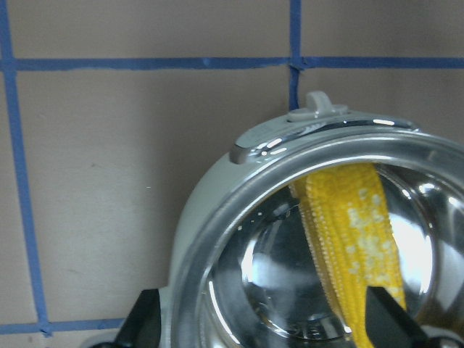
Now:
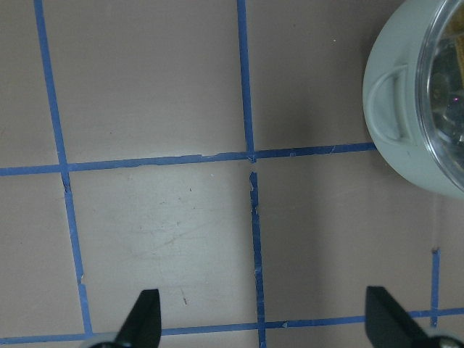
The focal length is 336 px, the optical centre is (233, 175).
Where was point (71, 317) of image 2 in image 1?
out of view
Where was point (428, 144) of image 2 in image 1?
out of view
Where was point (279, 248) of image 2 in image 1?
out of view
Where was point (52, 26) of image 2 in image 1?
out of view
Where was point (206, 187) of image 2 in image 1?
out of view
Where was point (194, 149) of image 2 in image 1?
out of view
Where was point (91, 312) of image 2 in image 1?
out of view
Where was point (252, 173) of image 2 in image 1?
out of view
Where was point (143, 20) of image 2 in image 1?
out of view
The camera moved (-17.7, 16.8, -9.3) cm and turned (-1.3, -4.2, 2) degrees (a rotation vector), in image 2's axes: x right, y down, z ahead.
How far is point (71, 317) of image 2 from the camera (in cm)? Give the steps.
Match in image 1: out of view, so can't triangulate
Depth by eye: about 46.3 cm
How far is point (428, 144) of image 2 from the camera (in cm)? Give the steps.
Match in image 1: out of view, so can't triangulate
Depth by eye: about 28.9 cm
